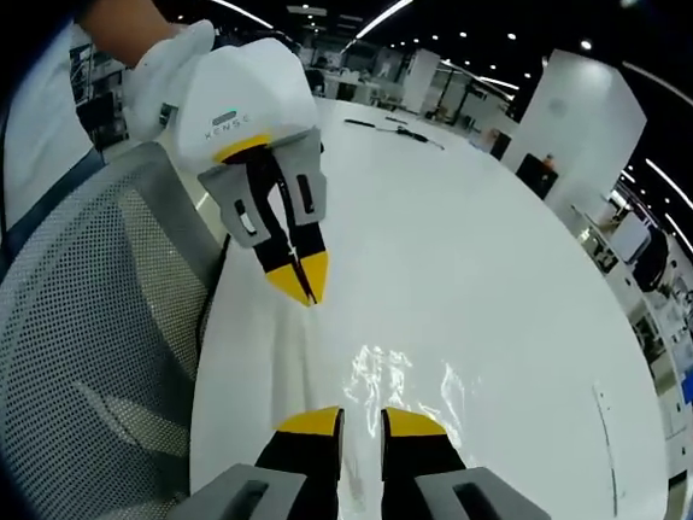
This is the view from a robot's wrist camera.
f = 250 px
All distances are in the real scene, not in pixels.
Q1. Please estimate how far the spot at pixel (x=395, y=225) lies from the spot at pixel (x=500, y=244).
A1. About 25.7 centimeters apart.

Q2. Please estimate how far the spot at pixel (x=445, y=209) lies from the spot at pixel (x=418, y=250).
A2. About 18.6 centimeters apart.

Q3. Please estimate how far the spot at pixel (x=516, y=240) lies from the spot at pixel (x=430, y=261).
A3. About 32.4 centimeters apart.

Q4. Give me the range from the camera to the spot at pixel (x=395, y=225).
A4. 40.6 centimeters from the camera.

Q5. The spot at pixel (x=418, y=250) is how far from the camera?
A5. The camera is 37.3 centimeters from the spot at pixel (x=418, y=250).

